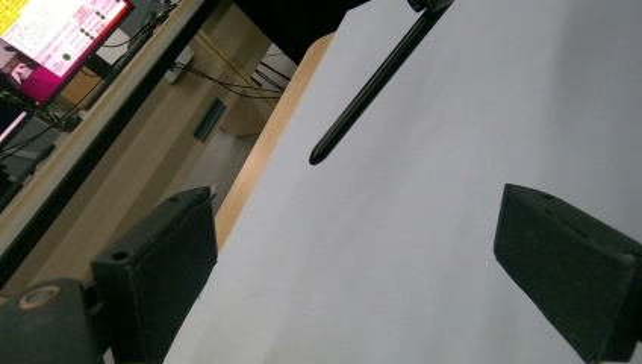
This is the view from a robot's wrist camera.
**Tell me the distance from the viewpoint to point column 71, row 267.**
1.133 m

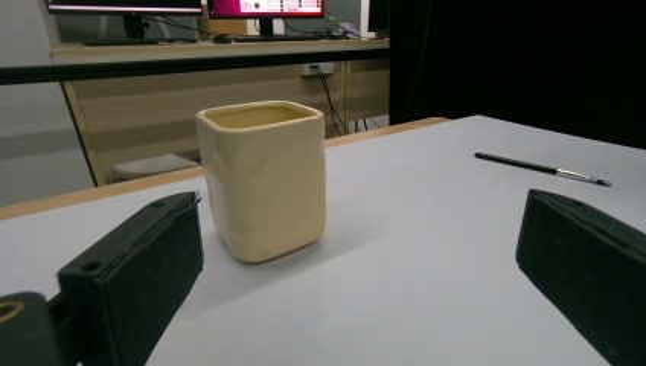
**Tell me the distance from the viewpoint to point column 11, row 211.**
0.379 m

